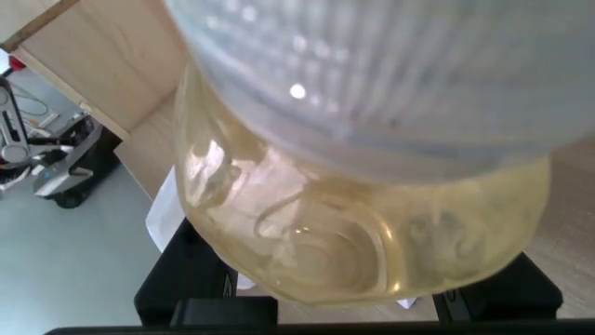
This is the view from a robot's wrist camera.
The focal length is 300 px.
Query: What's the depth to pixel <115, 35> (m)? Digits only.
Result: 0.63
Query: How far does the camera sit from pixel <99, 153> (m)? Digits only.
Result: 1.78
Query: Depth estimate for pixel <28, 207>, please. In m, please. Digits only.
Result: 1.98
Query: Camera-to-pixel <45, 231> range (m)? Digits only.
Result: 1.77
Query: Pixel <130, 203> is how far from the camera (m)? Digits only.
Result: 1.66
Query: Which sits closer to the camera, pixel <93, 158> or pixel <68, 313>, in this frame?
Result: pixel <68, 313>
